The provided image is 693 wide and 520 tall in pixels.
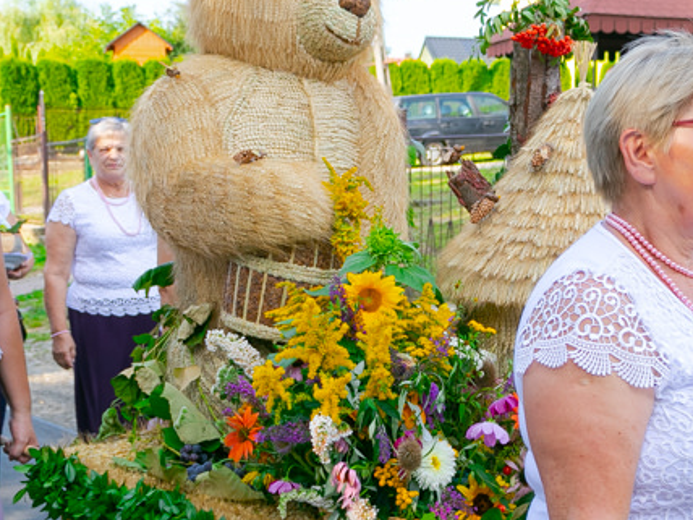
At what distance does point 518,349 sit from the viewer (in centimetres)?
153

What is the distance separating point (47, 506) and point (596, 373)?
216 cm

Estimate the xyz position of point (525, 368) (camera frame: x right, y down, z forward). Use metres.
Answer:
(0.27, 0.16, 1.48)

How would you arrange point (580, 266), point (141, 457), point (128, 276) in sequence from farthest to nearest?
point (128, 276)
point (141, 457)
point (580, 266)

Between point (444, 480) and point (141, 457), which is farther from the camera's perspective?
point (141, 457)

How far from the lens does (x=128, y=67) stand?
2712cm

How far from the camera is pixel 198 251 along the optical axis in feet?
11.1

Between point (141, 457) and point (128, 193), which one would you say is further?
point (128, 193)

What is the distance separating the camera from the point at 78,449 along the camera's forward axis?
3.26m

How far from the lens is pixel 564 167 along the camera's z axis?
10.5ft

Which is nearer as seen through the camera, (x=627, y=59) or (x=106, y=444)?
(x=627, y=59)

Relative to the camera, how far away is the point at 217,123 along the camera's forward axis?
3.31 m

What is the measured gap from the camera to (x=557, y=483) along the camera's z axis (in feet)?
4.63

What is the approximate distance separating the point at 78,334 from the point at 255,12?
217 centimetres

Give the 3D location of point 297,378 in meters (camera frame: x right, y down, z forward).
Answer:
(-0.13, 0.32, 2.69)

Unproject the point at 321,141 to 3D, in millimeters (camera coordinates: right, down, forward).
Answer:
(-82, -397, 3401)

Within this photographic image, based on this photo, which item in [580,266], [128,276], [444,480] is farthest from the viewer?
[128,276]

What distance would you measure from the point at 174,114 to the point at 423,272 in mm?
1123

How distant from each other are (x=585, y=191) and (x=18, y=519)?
356 centimetres

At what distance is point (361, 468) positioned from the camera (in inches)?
95.6

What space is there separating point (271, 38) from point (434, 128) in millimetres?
14607

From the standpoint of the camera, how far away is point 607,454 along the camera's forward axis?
138 cm

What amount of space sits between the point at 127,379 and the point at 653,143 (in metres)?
2.30
